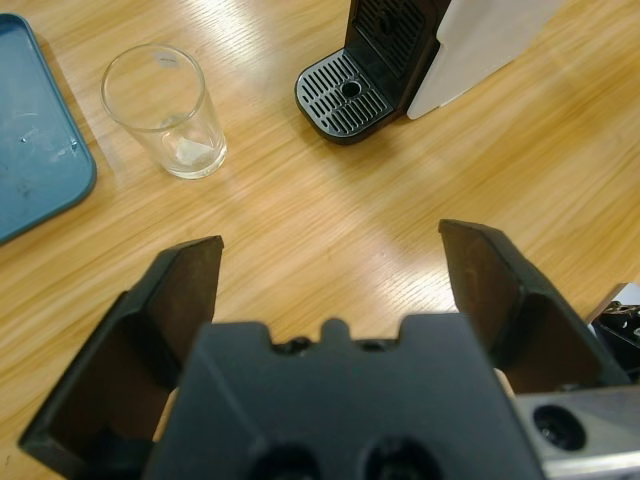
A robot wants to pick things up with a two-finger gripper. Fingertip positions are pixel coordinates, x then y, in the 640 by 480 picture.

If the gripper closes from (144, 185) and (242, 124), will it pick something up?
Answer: No

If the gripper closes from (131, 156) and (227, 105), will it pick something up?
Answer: Yes

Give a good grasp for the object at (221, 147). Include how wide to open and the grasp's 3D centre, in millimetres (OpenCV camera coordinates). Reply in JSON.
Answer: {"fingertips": [[114, 137], [219, 87]], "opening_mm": 90, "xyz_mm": [-125, -117, 234]}

